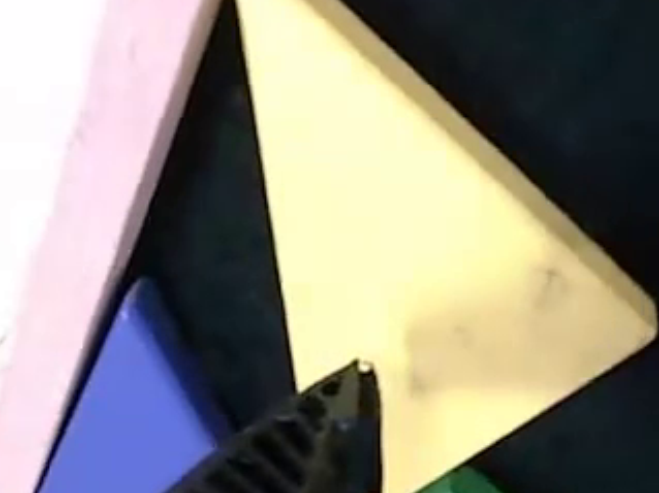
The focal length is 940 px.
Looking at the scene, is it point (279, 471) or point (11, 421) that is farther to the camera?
point (11, 421)

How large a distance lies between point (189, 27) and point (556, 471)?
90 mm

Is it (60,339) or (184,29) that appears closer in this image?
(184,29)

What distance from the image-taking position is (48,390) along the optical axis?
0.503ft

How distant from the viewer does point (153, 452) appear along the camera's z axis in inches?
6.20

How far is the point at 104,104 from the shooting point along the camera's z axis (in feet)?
0.41

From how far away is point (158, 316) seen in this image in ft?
0.47

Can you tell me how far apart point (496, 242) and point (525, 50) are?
2.4cm

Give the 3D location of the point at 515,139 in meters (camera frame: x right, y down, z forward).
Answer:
(0.024, -0.014, 0.119)

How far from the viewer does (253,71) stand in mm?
115

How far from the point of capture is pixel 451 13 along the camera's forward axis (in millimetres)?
112

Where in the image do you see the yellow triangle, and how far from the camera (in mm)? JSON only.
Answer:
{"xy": [408, 285], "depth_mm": 126}

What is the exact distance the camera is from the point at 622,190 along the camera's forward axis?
12.0 centimetres

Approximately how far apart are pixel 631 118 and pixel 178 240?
66 mm

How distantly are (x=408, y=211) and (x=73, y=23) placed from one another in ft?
0.16

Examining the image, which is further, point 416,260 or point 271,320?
point 271,320

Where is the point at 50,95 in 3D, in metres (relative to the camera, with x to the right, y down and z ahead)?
(-0.036, -0.020, 0.129)

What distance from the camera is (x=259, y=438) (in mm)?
114
